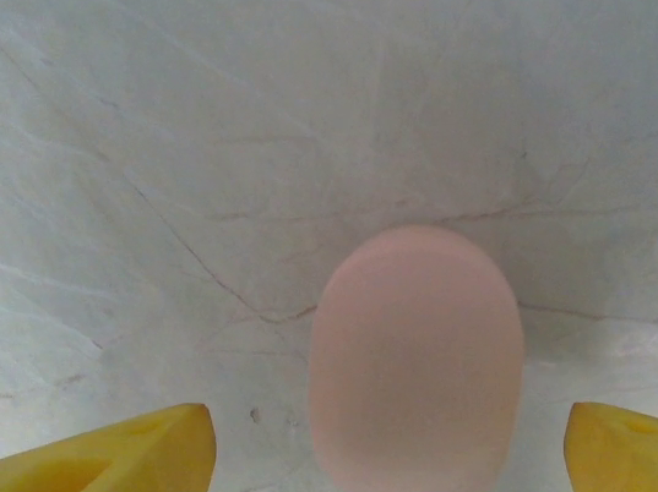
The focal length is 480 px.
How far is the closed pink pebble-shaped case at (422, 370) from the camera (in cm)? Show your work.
Real span: about 4.0 cm
Opposite edges: (310, 366), (523, 374)
Span in pixels = sqrt((523 - 310)^2 + (374 - 366)^2) = 213 px
Distance = focal length * real span / span in pixels = 480 * 4.0 / 213 = 9.0 cm
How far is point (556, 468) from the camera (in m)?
0.121
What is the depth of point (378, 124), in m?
0.101
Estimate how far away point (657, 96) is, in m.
0.094
